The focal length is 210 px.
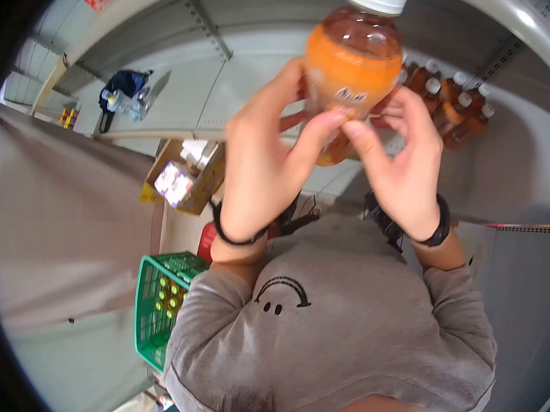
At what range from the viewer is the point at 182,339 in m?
0.159

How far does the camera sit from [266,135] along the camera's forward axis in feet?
0.403

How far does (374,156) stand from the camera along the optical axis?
142 mm

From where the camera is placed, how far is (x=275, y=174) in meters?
0.135

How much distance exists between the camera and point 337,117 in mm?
133

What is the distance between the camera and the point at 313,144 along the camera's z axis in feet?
0.460

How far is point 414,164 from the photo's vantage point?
4.84 inches

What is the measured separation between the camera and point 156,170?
81.0 cm

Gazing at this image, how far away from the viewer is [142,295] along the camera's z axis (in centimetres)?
71.9
